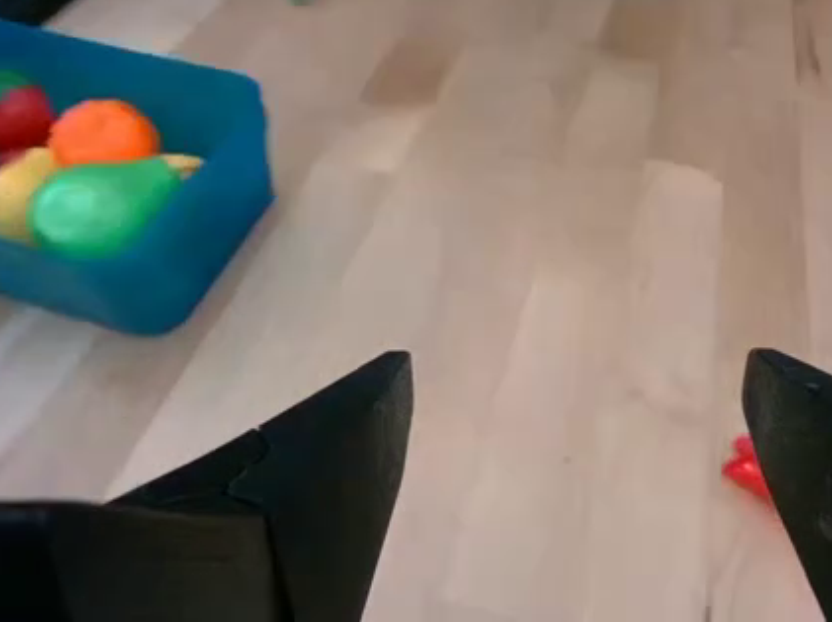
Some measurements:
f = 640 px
[request] wrist cam: the red toy pepper @ (6, 125) above or below the jaws' center line, how far
Use cm.
[reply] You need 1.7 cm up.
[request] what sideways move puts the gripper in line with the red toy pepper @ (6, 125)? Use cm.
[reply] Close to 26.0 cm to the left.
[request] Compute the depth of the red toy pepper @ (6, 125) in camera coordinates. Use cm.
[reply] Roughly 31.6 cm from the viewpoint.
